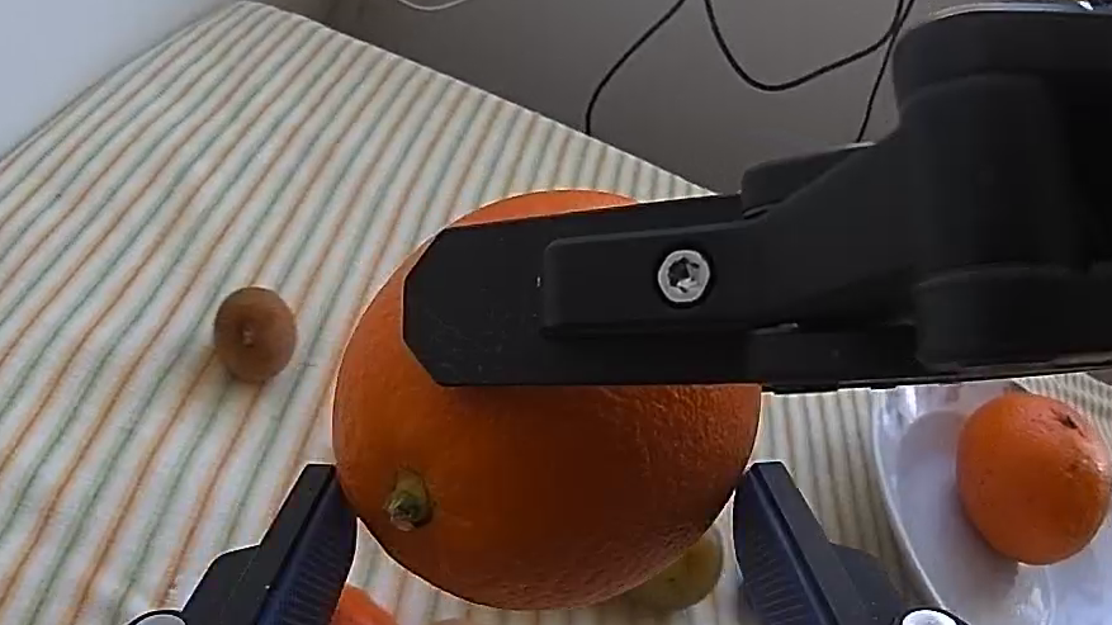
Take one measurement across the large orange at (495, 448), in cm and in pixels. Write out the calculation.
Actual span ≈ 5.7 cm
Edges: (334, 388), (707, 529)
Apparent span = sqrt((707 - 334)^2 + (529 - 388)^2) = 399 px
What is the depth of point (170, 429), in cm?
19.9
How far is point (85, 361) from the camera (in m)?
0.201
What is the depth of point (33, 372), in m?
0.191
